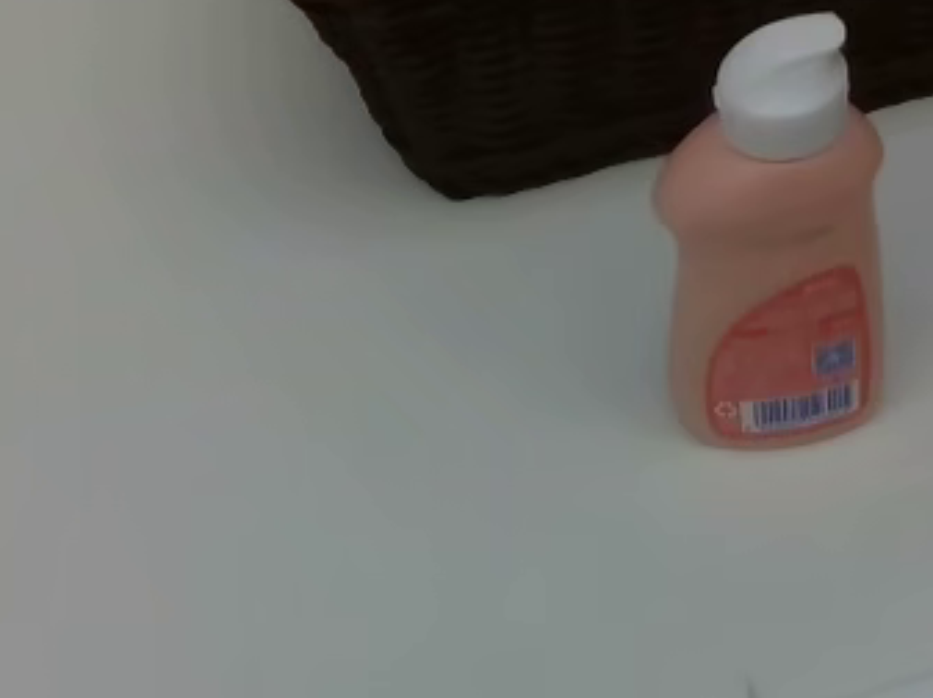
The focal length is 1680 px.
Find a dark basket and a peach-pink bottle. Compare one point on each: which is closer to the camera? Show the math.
Dark basket: at (524, 51), depth ≈ 46.1 cm
Peach-pink bottle: at (776, 344), depth ≈ 41.5 cm
Depths: 41.5 < 46.1
Closer: peach-pink bottle
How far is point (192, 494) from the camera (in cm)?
45.6
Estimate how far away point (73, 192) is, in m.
0.530
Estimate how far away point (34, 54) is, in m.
0.571
